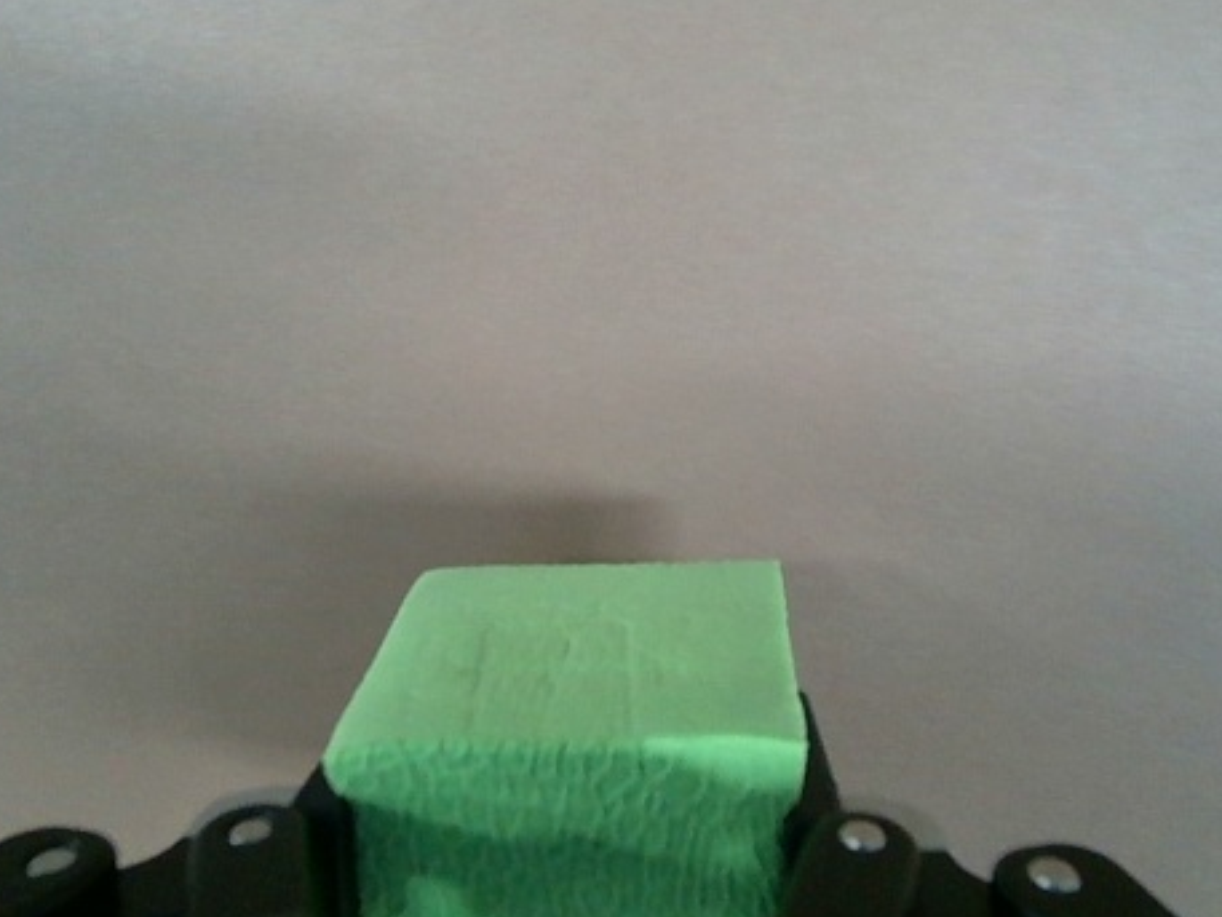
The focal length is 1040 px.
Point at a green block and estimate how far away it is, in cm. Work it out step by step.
Location: (565, 752)
Opposite edges: (346, 795), (801, 785)
Span in pixels = √((801 − 346)² + (795 − 785)²) = 455 px
Physical span ≈ 5.5 cm
Depth = focal length × physical span / span in pixels = 1040 × 5.5 / 455 = 12.6 cm
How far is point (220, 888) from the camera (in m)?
0.102
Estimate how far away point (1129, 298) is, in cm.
20.9
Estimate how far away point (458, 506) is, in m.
0.217
